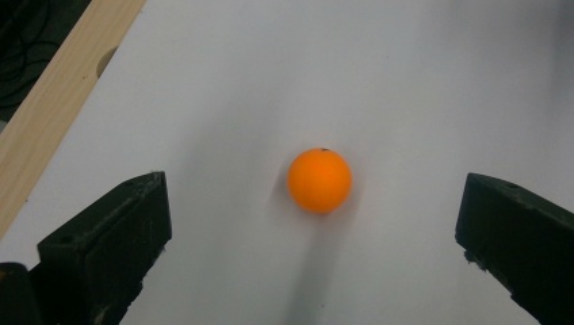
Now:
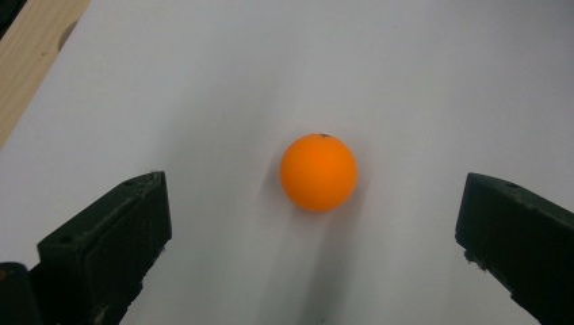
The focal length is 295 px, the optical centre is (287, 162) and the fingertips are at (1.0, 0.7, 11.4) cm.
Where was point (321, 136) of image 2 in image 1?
[322, 149]
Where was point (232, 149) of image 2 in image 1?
[244, 161]
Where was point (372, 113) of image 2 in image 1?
[367, 129]
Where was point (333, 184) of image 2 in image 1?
[331, 190]
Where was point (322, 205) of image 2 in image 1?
[321, 208]
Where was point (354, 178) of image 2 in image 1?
[348, 184]
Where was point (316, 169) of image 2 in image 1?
[316, 177]
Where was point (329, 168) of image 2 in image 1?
[327, 177]
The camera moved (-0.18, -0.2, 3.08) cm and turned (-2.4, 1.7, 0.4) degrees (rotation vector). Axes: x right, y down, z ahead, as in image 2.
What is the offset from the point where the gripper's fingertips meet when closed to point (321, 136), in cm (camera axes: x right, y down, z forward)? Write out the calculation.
Same point in image 1: (322, 149)
Lens distortion: small
With the camera's turn undone = (322, 149) rotated by (2.4, -1.7, -0.4) degrees = (313, 136)
Shift in x = 313 - 321 = -8 px, too small to triangulate
Depth by eye: about 15.1 cm
Right of the camera = (x - centre x) * depth / focal length = (321 - 287) * 15.1 / 295 = 1.7 cm
Down from the camera = (y - centre y) * depth / focal length = (136 - 162) * 15.1 / 295 = -1.3 cm
Offset = (right, down, depth) - fingertips = (1.7, -1.3, 15.1) - (1.0, 0.7, 11.4) = (0.7, -2.0, 3.7) cm
Between the fingers? no
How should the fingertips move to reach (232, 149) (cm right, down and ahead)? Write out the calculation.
Same point in image 1: (244, 161)
Lens distortion: small
With the camera's turn undone = (244, 161) rotated by (2.4, -1.7, -0.4) degrees = (235, 149)
Shift in x = 235 - 232 = 3 px, too small to triangulate
Depth by eye: about 19.4 cm
Right of the camera = (x - centre x) * depth / focal length = (232 - 287) * 19.4 / 295 = -3.6 cm
Down from the camera = (y - centre y) * depth / focal length = (149 - 162) * 19.4 / 295 = -0.9 cm
Offset = (right, down, depth) - fingertips = (-3.6, -0.9, 19.4) - (1.0, 0.7, 11.4) = (-4.6, -1.6, 8.0) cm
Between the fingers? no
